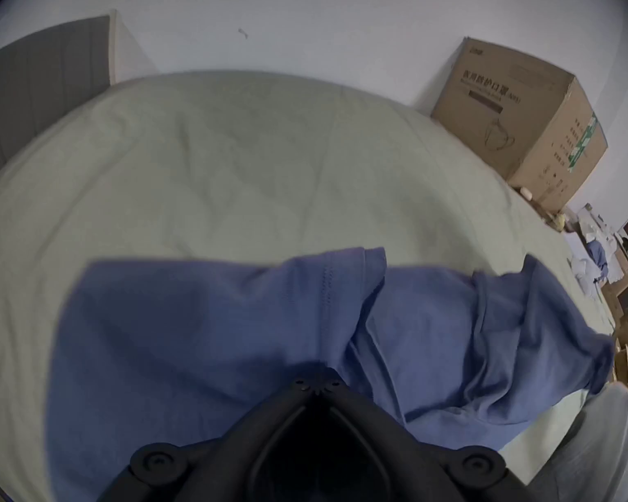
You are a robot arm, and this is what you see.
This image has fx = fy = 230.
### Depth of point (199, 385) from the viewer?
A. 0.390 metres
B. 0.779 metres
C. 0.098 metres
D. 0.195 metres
C

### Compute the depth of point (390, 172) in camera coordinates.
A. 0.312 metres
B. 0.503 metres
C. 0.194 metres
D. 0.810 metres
A

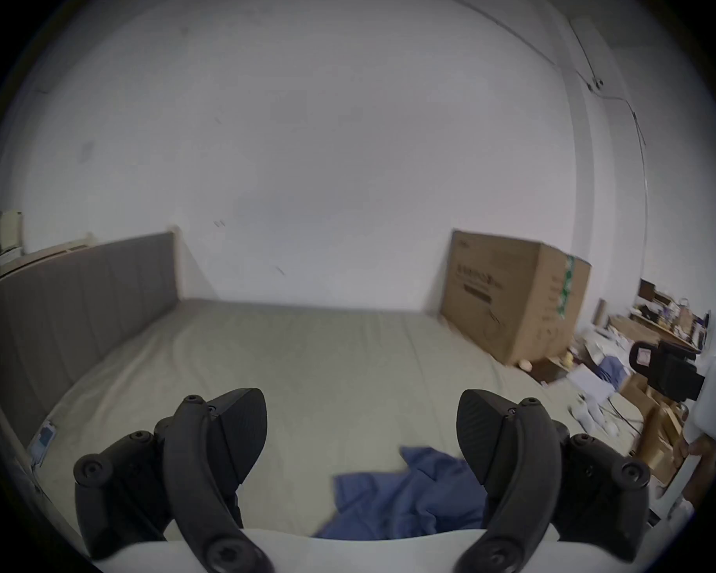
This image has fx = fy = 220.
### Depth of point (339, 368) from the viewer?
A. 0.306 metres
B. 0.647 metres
B

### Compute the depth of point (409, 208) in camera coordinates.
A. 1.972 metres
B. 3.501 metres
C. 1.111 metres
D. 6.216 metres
C

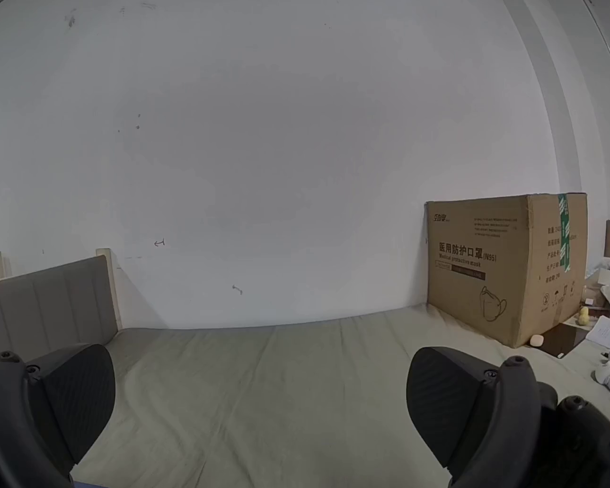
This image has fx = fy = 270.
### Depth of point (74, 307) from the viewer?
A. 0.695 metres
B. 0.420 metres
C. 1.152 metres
A

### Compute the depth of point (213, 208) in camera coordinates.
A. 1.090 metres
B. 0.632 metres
A

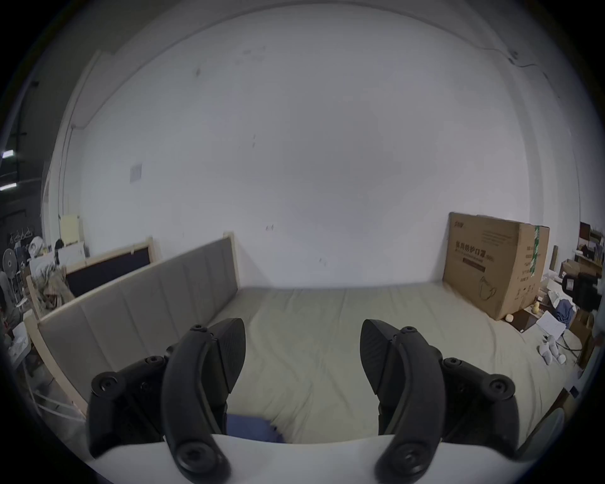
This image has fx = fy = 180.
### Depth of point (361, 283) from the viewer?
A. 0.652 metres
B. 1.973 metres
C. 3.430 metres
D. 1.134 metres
D

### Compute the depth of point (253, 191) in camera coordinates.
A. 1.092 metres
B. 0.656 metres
A

